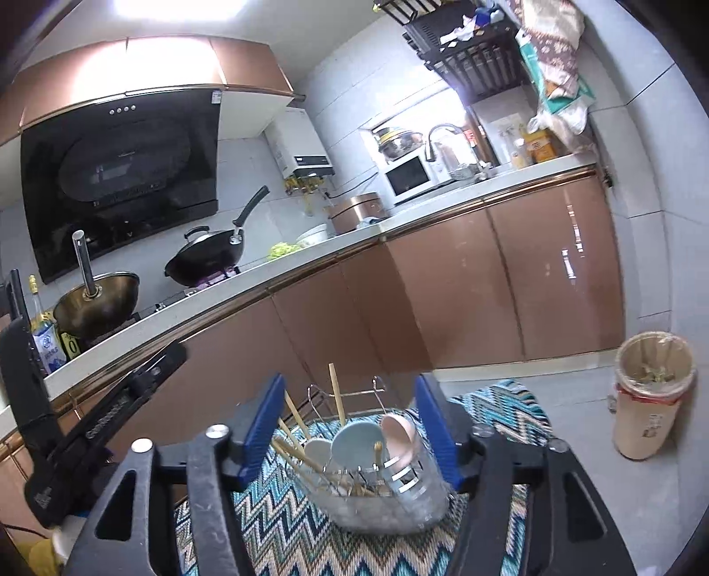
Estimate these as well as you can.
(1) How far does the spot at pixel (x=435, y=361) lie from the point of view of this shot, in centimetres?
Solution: 123.3
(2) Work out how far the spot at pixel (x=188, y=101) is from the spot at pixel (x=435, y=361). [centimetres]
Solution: 159.0
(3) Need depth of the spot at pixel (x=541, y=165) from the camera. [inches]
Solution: 24.6
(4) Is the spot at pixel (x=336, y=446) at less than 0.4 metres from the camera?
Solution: yes
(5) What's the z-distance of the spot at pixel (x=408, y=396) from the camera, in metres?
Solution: 1.082
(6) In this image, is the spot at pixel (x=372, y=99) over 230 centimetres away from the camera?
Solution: no
